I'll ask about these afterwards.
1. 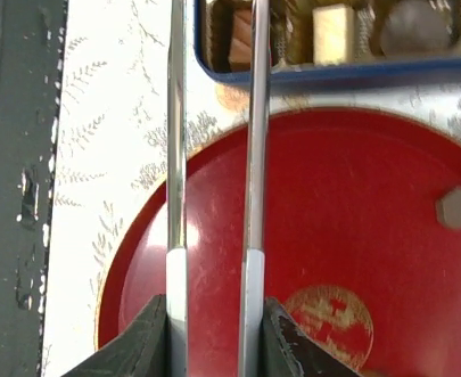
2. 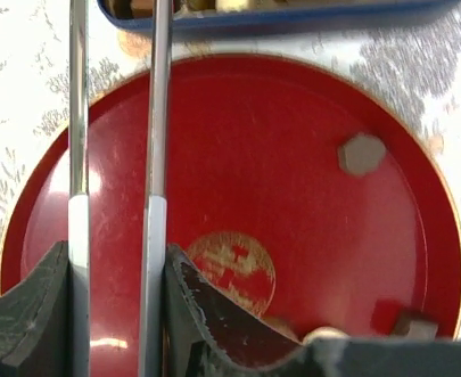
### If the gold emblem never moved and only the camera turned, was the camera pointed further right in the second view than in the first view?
Yes.

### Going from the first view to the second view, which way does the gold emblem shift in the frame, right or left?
Left.

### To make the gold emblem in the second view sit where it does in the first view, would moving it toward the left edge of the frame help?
No.

